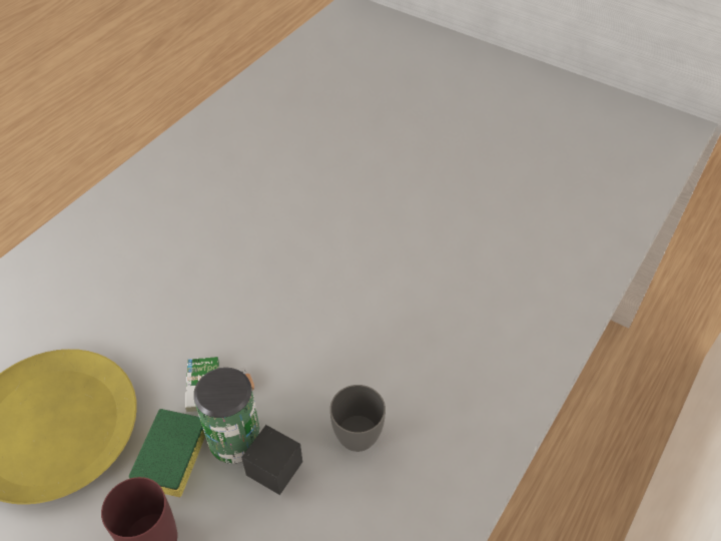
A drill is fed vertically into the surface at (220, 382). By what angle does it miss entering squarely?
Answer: Approximately 0°
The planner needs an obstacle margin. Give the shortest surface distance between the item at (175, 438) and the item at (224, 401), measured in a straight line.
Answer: Approximately 0.2 in
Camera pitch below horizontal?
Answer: Approximately 50°
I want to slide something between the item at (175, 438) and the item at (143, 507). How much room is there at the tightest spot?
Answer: Approximately 0.9 in
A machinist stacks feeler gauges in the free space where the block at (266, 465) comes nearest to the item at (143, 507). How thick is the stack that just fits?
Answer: Approximately 3.7 in
